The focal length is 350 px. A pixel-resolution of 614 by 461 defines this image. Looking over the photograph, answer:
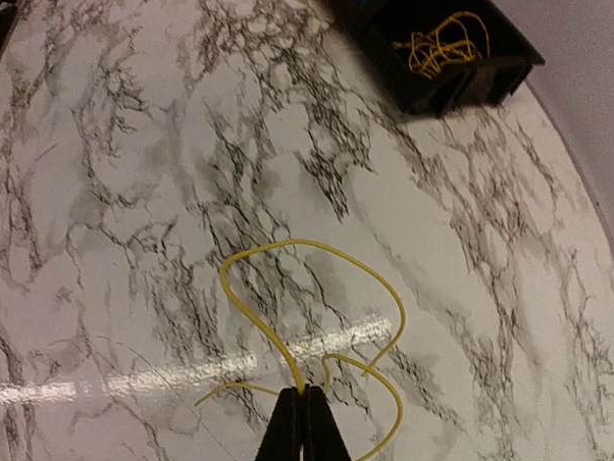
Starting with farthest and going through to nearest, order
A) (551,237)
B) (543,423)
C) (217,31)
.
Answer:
(217,31), (551,237), (543,423)

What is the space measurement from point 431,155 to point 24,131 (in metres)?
0.43

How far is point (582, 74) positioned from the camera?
12.57 inches

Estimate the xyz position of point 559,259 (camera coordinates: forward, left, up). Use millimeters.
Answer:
(296, -259, -31)

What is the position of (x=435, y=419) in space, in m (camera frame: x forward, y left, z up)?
(0.233, -0.100, -0.146)

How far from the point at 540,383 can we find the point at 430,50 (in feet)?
1.22

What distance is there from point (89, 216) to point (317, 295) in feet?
0.66

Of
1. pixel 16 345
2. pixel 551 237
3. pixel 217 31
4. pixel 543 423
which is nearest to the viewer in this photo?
pixel 16 345

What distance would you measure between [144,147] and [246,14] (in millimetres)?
217

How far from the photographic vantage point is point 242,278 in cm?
25.8

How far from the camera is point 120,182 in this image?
0.27 metres

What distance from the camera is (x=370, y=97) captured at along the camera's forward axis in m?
0.34

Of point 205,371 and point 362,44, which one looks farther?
point 362,44

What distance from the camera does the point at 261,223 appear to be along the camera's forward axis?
27.5 centimetres

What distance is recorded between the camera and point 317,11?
0.38 m

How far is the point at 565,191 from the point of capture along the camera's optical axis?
32.9 centimetres

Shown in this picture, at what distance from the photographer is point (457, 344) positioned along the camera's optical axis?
0.26 meters

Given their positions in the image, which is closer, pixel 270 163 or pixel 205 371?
pixel 205 371

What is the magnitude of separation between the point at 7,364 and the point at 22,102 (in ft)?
0.95

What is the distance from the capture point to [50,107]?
0.971 ft

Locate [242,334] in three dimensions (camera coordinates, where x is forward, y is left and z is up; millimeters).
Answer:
(244, 46, -75)

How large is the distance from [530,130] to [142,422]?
0.49 m

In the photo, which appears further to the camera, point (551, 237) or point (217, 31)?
point (217, 31)
